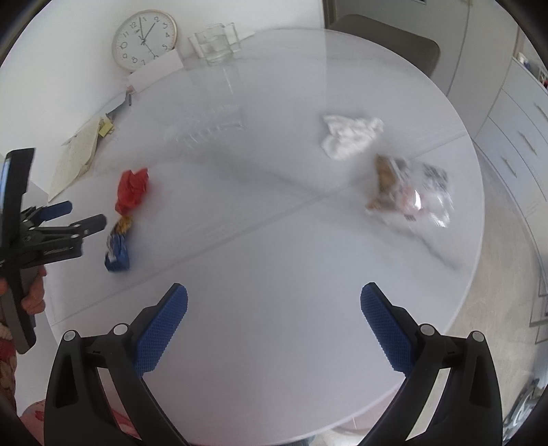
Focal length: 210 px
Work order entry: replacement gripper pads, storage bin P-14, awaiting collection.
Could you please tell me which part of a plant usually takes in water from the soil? The roots
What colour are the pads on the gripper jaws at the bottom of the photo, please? Dark blue
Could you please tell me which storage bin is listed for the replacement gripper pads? The replacement gripper pads are listed in storage bin P-14.
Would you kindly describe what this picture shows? A large white table with a few small crumpled items scattered on it, a round clock at the upper left, and gripper jaws at the bottom and left edges.
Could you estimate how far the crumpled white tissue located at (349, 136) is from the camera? 24.5 cm
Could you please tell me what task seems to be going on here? Someone seems to be using grippers to pick up or tidy small items on a table.
